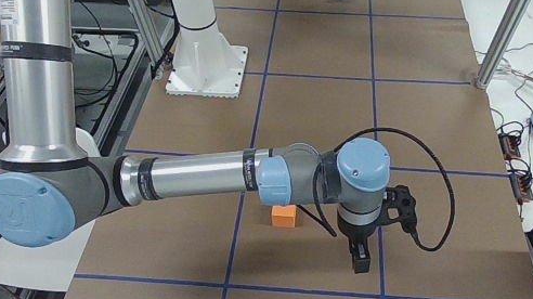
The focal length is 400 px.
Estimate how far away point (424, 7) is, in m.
1.734
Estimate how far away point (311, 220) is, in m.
1.128
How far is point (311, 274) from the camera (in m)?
1.039
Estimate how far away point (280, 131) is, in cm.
131.3
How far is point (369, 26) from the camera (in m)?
1.651
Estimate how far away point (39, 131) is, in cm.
56.9
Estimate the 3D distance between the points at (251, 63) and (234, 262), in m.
0.796
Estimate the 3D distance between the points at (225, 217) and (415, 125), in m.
0.692
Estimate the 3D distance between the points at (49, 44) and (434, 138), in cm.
108.5
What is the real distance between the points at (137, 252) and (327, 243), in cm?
51.3
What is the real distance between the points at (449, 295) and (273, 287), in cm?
44.4
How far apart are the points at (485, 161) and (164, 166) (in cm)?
97.7
